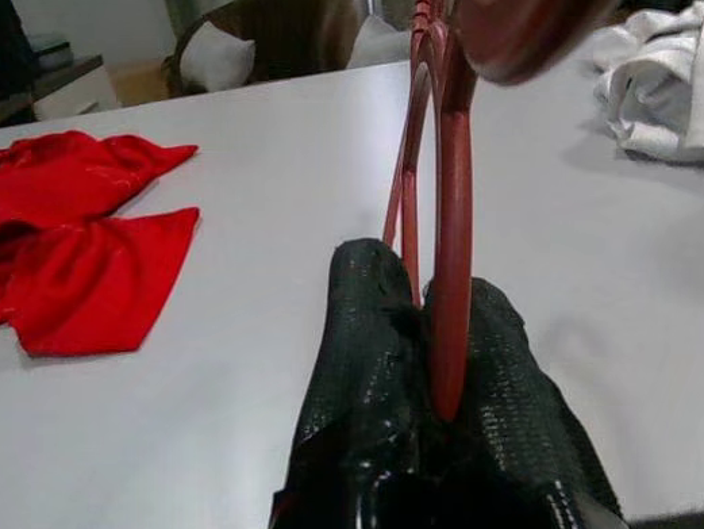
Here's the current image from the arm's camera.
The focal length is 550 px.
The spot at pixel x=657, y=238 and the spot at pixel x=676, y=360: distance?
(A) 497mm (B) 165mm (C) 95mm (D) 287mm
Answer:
(C) 95mm
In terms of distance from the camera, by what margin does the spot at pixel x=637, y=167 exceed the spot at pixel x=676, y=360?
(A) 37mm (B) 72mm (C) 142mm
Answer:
(C) 142mm
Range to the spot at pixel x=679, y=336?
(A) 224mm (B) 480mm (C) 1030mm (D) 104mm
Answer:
(A) 224mm
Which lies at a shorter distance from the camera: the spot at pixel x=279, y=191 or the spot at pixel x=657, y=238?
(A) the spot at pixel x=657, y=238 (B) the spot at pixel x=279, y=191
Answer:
(A) the spot at pixel x=657, y=238
